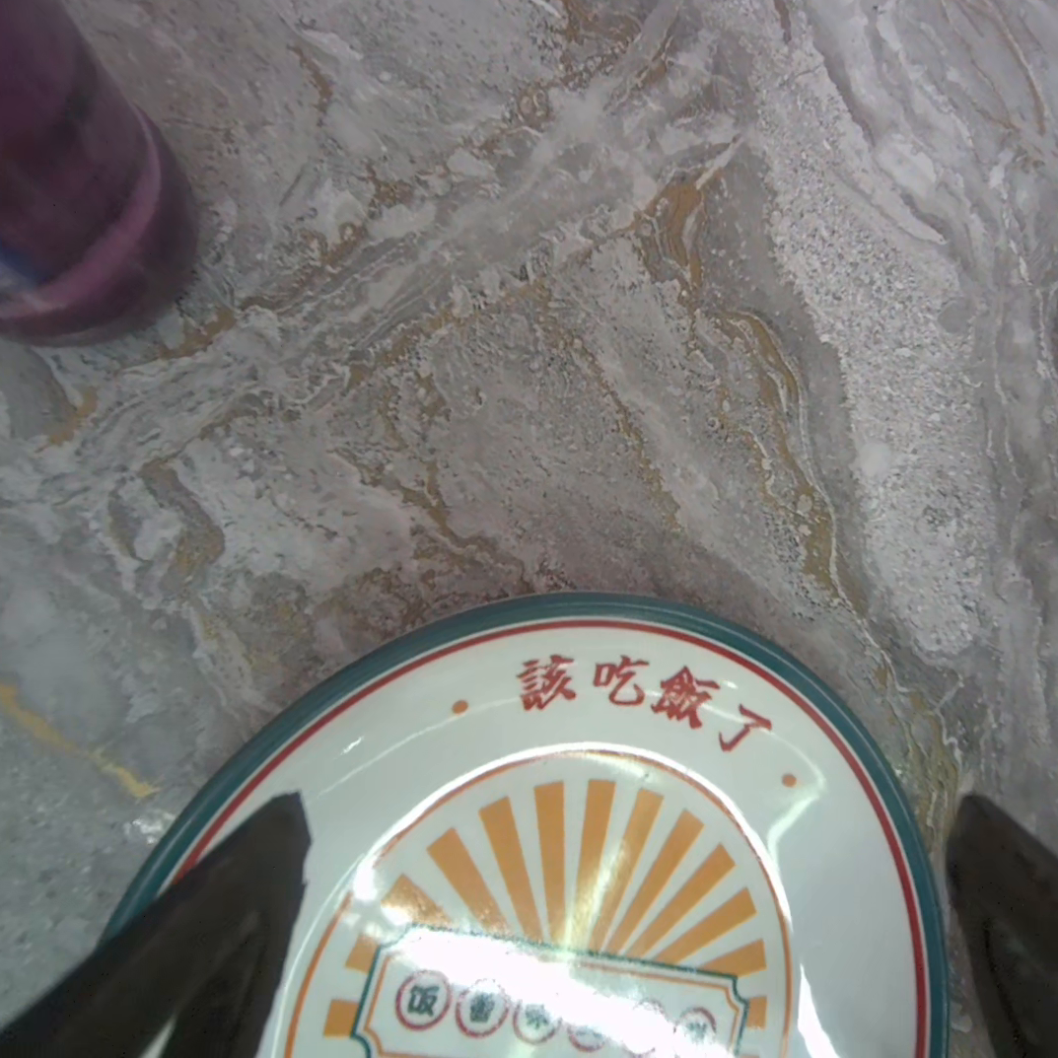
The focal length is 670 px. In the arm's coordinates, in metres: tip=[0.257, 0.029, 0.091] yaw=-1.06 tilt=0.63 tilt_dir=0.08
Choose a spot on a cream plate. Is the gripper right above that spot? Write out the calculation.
Cream plate: at (616, 863)
Going straight down, the gripper lands at: (535, 709)
Gap right in the picture ≈ 0.023 m
Gap up in the picture ≈ -0.039 m
Picture right, in the arm's axes = (cos(yaw), sin(yaw)) = (cos(-1.06), sin(-1.06)) = (0.489, -0.872)
Picture up, in the arm's axes = (-sin(yaw), cos(yaw)) = (0.872, 0.489)
Move = gap right × picture right + gap up × picture up = 0.023 × (0.489, -0.872) + (-0.039) × (0.872, 0.489) = (-0.023, -0.039) m
New position = tip + move = (0.257, 0.029) + (-0.023, -0.039) = (0.234, -0.010) m
Distance to move = √((-0.023)² + (-0.039)²) = 0.045 m
Lined up (within 0.02 m)? 0.045 ≥ 0.02, so no
